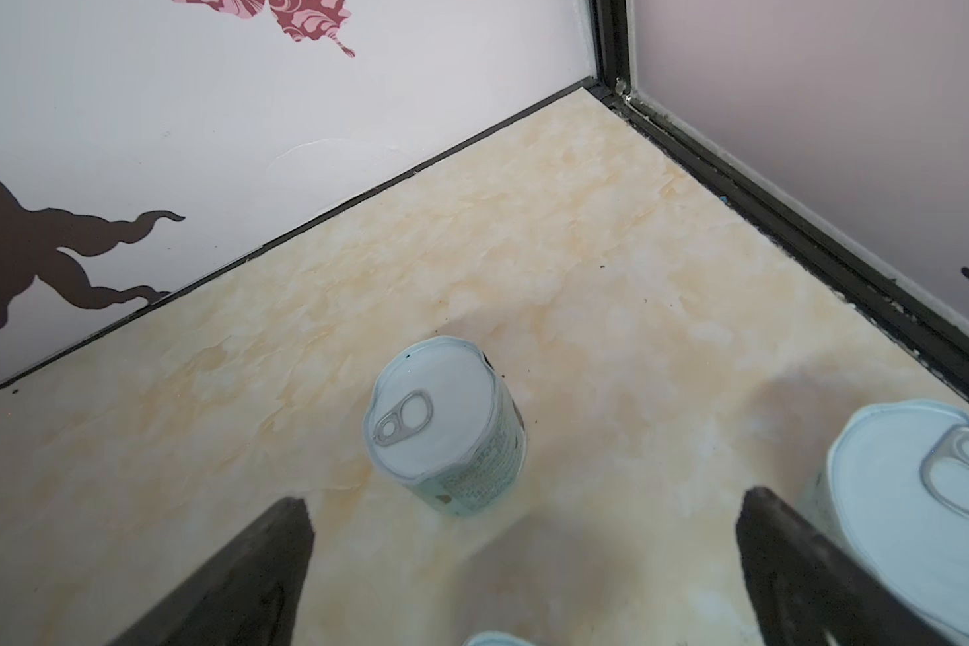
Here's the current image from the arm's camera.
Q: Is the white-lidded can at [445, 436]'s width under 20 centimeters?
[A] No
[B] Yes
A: [B] Yes
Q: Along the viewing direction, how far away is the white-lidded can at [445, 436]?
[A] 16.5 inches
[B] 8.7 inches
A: [B] 8.7 inches
